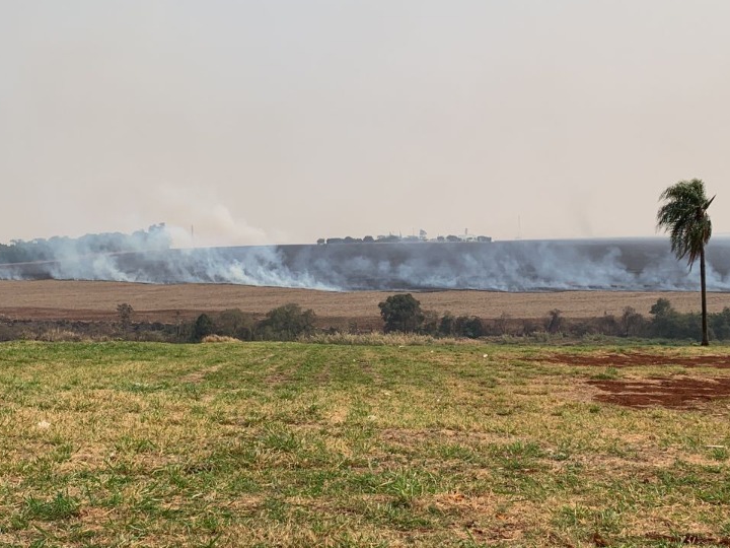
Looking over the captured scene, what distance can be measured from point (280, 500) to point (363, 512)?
1.13 m

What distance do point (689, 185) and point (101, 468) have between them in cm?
4282

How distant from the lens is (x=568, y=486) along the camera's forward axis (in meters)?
9.75

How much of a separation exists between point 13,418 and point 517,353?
1136 inches

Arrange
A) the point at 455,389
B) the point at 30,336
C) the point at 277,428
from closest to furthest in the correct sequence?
1. the point at 277,428
2. the point at 455,389
3. the point at 30,336

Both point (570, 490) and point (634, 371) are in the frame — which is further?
point (634, 371)

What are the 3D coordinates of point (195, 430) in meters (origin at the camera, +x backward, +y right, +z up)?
(-12.83, -3.15, -2.92)

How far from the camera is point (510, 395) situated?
21072 millimetres

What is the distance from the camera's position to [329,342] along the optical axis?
59.7 metres

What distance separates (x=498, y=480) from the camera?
10025 mm

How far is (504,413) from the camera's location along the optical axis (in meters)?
17.2

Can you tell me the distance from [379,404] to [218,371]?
10.8 m

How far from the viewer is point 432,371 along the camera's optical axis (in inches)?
1114

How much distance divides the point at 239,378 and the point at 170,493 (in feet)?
53.6

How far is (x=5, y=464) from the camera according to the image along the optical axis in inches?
388

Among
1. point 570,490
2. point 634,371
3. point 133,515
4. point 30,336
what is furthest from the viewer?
point 30,336

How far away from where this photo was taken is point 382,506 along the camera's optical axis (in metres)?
8.45

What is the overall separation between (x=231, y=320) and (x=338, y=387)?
54810mm

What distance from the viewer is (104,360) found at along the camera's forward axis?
29.0 metres

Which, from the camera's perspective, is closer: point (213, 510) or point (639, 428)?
point (213, 510)

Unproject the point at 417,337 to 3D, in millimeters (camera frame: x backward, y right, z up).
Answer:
(-62293, 4748, -5777)

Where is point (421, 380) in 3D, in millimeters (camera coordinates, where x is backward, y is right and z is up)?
(-25276, 2076, -3914)
